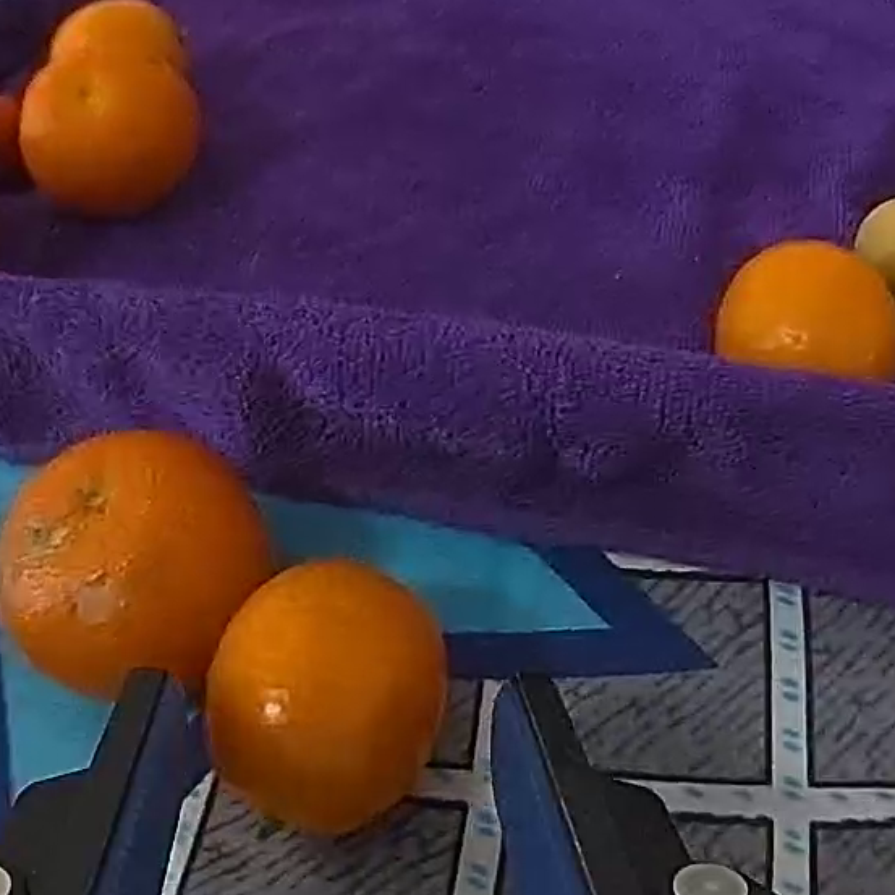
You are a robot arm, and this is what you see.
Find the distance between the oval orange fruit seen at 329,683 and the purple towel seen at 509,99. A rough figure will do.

About 15 cm

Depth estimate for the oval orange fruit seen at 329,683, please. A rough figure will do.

About 12 cm

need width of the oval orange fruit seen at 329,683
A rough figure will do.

About 3 cm

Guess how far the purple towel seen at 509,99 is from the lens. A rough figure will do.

About 22 cm

